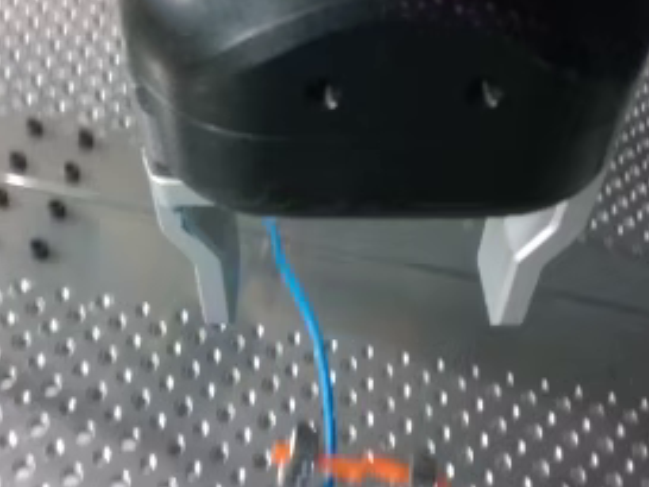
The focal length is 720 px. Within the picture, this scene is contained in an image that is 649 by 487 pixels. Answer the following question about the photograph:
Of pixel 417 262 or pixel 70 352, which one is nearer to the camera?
pixel 70 352

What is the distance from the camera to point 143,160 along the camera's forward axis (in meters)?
0.440

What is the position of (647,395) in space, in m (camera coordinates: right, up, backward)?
(0.183, -0.086, -0.414)

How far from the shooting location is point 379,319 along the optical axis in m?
0.403

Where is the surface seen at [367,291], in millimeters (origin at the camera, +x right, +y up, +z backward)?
(25, -27, -415)

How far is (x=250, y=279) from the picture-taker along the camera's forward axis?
399mm

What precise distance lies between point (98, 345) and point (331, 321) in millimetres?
122

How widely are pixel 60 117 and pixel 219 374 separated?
0.667ft

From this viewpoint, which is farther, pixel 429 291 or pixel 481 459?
pixel 429 291

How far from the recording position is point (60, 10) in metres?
0.518

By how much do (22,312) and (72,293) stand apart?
0.025m

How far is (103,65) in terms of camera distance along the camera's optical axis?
1.607 ft

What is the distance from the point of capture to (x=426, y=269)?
43.8cm

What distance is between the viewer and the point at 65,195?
0.405 meters

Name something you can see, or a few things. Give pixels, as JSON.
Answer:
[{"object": "orange-marked clip", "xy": [355, 473]}, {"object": "cable", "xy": [310, 329]}]

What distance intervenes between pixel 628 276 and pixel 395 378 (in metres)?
0.198

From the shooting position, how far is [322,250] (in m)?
0.428

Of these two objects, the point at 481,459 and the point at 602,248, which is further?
the point at 602,248
